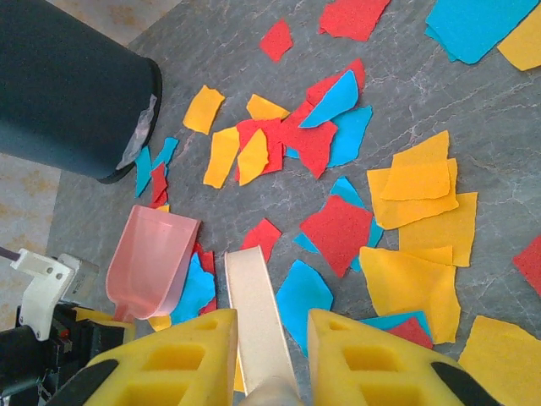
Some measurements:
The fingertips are 0.173 m off the floor.
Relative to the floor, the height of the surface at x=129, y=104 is 0.044 m.
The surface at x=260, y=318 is 0.122 m above the floor.
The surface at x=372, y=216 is 0.000 m above the floor.
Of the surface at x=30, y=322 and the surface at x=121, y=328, the surface at x=121, y=328 is lower.
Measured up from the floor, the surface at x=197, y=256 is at 0.000 m.
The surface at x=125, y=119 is 0.043 m above the floor.
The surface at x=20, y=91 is 0.167 m above the floor.
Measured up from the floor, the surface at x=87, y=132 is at 0.082 m.
